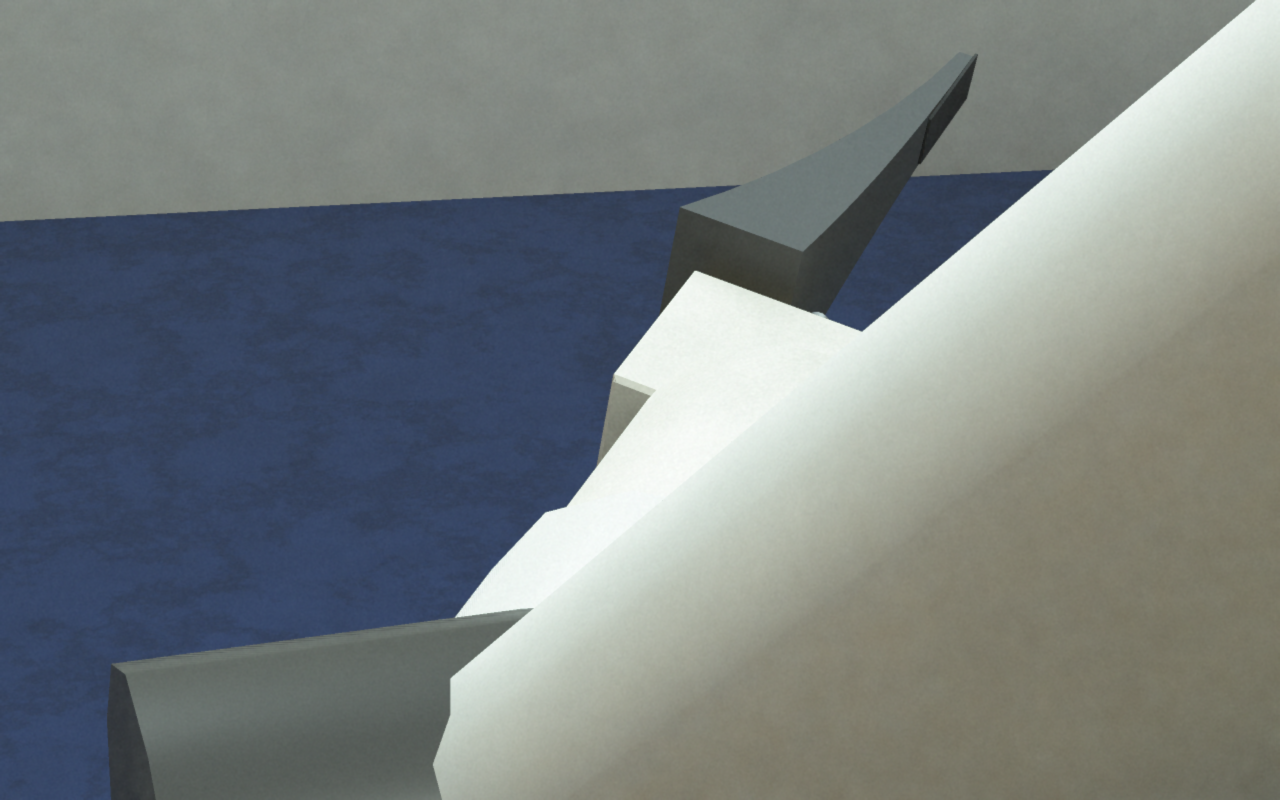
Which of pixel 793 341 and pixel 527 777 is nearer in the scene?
pixel 527 777

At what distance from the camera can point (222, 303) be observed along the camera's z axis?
3098 millimetres

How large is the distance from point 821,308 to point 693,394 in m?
0.104

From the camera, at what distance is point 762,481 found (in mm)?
395

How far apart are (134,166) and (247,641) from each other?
3.137 feet

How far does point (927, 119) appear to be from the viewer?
693 millimetres

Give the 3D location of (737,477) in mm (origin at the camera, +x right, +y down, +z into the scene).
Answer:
(13, 10, 404)

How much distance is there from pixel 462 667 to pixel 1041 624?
0.411 ft

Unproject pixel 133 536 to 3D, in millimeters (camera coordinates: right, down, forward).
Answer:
(-433, 117, 2640)

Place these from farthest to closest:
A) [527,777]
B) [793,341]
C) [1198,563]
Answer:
[793,341]
[527,777]
[1198,563]

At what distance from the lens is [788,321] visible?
24.03 inches

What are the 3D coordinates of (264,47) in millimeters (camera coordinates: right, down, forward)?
(-396, -372, 3259)

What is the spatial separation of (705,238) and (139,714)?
21.1 centimetres

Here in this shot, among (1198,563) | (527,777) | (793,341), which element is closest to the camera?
(1198,563)

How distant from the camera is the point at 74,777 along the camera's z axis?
2289 mm

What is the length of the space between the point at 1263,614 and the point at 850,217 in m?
0.310

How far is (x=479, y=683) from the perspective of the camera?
0.445m

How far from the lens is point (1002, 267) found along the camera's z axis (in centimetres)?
36.9

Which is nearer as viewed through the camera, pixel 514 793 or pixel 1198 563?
pixel 1198 563

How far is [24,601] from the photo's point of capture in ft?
8.315

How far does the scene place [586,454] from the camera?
2789 millimetres

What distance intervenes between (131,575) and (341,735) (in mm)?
2169

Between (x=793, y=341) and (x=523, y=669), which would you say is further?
(x=793, y=341)
